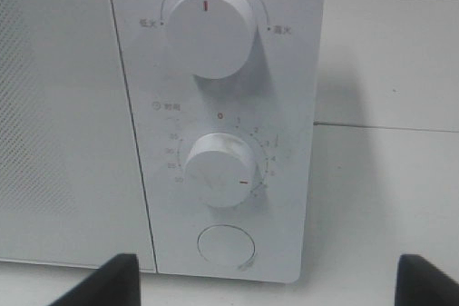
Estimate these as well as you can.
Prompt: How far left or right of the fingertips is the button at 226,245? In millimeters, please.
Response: left by 24

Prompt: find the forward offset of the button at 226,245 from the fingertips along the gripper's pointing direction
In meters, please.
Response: 0.139

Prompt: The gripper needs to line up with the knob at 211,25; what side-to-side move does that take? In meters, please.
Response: left by 0.022

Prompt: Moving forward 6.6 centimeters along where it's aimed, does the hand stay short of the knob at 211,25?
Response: yep

